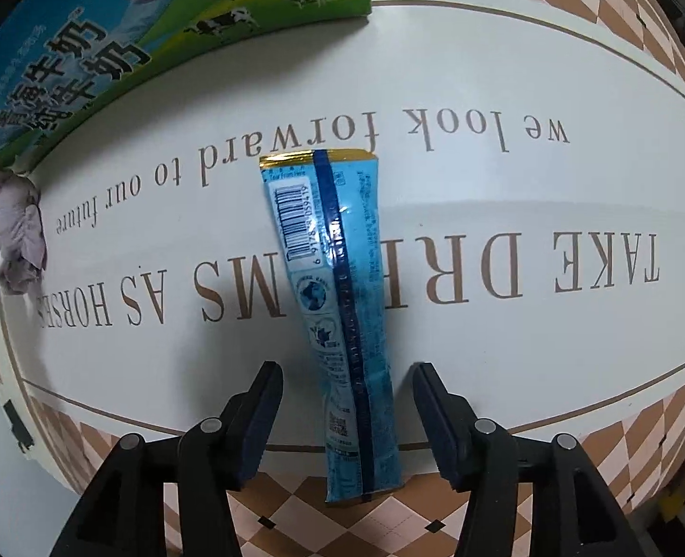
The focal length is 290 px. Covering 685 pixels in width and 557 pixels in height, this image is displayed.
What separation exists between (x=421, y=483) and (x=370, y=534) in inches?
2.33

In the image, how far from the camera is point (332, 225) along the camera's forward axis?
9.6cm

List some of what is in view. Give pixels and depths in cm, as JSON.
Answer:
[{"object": "mat", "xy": [538, 375], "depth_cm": 10.2}, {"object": "blue foil packet", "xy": [340, 313], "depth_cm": 9.8}]

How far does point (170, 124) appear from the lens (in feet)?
0.347

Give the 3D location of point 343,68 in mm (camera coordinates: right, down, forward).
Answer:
(0, -83, 94)

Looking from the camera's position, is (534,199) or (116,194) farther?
(116,194)

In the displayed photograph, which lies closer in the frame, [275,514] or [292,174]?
[292,174]

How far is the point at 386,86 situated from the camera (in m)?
0.094

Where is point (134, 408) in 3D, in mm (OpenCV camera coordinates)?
(-131, 79, 135)

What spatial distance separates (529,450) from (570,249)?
0.084 meters

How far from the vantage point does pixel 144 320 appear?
0.122 meters

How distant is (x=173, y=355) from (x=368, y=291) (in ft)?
0.330

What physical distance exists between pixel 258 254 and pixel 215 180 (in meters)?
0.037

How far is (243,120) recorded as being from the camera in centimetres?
10.2

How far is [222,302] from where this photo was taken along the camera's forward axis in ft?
0.376

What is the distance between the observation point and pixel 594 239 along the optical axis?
9.0 cm

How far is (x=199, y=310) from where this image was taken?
0.383 feet
